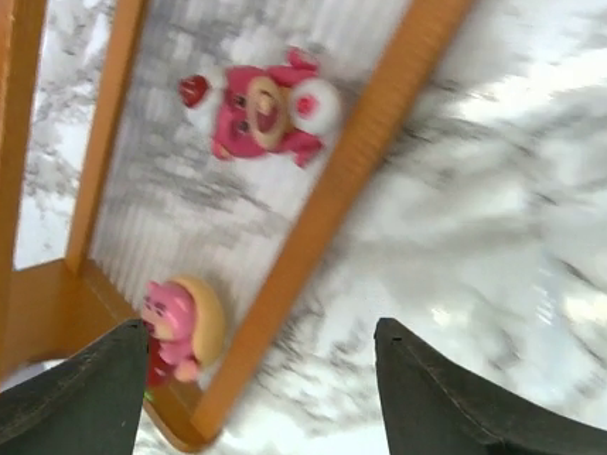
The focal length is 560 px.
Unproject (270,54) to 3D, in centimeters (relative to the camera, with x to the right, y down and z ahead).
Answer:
(-1.7, -8.8, 28.7)

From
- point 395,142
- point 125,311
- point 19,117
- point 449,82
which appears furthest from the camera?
point 125,311

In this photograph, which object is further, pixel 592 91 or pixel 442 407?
pixel 592 91

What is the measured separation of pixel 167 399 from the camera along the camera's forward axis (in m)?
0.376

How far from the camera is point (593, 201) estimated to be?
209 mm

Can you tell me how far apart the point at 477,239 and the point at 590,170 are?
2.05 inches

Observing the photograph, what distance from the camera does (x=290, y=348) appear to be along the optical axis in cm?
32.7

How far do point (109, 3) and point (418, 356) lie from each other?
340 millimetres

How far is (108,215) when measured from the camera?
0.413m

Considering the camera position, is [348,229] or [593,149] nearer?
[593,149]

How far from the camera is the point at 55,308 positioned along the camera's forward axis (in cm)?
39.3

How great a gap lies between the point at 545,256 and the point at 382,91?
0.092 meters

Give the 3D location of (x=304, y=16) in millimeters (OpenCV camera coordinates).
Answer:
(0, -100, 269)

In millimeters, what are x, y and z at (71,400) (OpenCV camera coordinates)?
(-40, 30, 92)

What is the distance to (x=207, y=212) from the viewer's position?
1.132ft

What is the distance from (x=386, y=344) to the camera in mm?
132

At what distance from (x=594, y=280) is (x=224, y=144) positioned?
0.152 metres

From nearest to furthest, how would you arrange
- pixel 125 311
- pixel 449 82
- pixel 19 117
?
pixel 19 117 < pixel 449 82 < pixel 125 311

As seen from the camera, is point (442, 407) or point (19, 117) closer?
point (442, 407)

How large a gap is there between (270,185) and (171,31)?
0.111 m

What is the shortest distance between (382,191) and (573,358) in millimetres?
108

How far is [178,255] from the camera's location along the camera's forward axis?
0.373m

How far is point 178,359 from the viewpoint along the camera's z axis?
1.025ft
